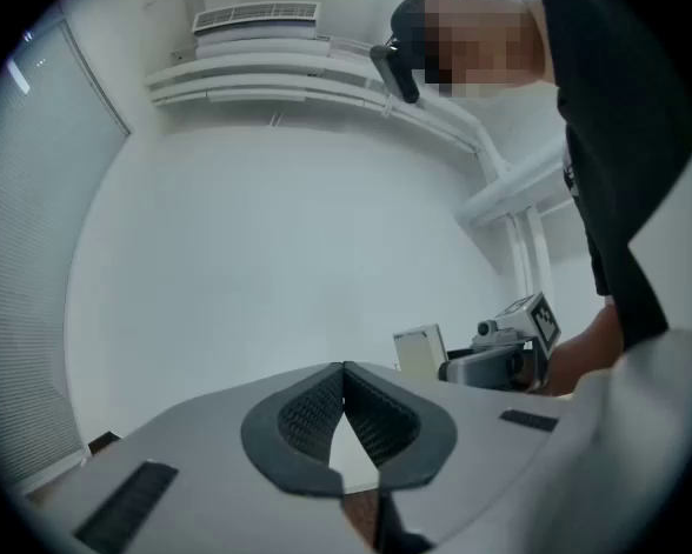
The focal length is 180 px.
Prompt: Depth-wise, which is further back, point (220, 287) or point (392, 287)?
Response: point (392, 287)

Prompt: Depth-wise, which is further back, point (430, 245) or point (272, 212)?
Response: point (430, 245)

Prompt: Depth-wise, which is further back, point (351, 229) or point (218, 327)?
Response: point (351, 229)

